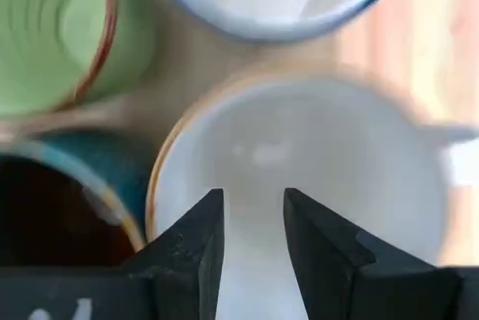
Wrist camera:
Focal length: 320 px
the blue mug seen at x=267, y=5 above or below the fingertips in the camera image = above
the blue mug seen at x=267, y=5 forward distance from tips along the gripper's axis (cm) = 13
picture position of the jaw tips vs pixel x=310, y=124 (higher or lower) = lower
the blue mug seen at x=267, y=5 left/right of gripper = right
